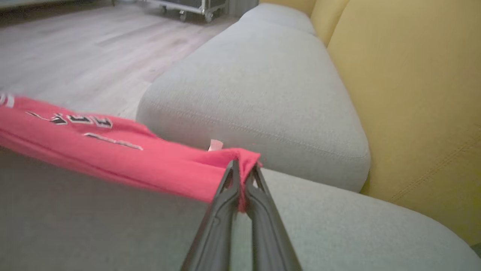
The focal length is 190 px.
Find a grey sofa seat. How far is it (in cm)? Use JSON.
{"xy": [253, 94], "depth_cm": 42.5}
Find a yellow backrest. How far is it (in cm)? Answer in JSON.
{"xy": [404, 47], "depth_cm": 44.0}
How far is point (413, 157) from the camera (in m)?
0.347
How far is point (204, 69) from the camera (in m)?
0.471
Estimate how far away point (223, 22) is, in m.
2.422
